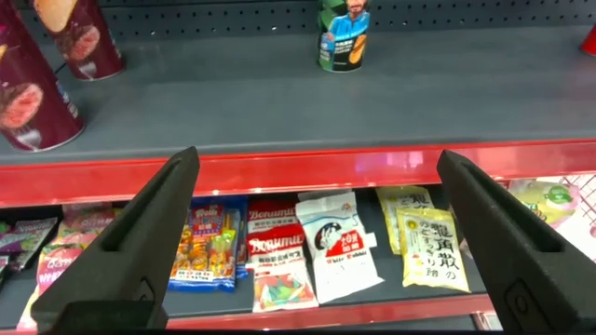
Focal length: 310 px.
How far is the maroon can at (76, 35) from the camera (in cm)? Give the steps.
Real size ≈ 6.8 cm
Opposite edges: (56, 46), (106, 21)
Apparent size = √((106 - 56)² + (46 - 21)²) = 56 px
Depth = focal length × real size / apparent size = 310 × 6.8 / 56 = 37.6 cm
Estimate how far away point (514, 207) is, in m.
0.094
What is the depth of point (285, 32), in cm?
51.7
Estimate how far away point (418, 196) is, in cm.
77.1
